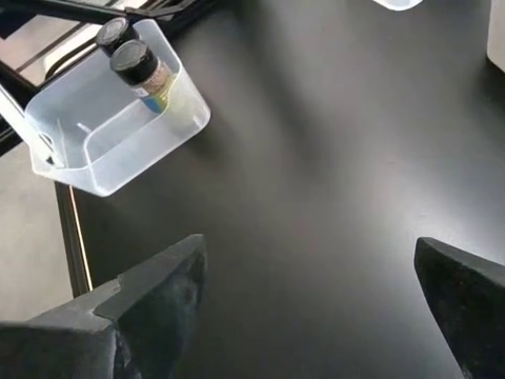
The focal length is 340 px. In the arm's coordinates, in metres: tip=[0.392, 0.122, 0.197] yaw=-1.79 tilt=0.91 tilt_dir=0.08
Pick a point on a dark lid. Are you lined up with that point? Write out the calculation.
Dark lid: at (135, 61)
Where the gripper would land if lowered vertically: (381, 325)
Offset right in the picture ≈ -0.199 m
Offset up in the picture ≈ 0.247 m
Picture right, in the arm's axes = (cos(yaw), sin(yaw)) = (cos(-1.79), sin(-1.79)) = (-0.217, -0.976)
Picture up, in the arm's axes = (-sin(yaw), cos(yaw)) = (0.976, -0.217)
Move = offset right × picture right + offset up × picture up = -0.199 × (-0.217, -0.976) + 0.247 × (0.976, -0.217) = (0.284, 0.141) m
Target = tip + move = (0.392, 0.122) + (0.284, 0.141) = (0.676, 0.263) m
Distance to move = √(0.284² + 0.141²) = 0.317 m
Lined up (within 0.02 m)? 0.317 ≥ 0.02, so no
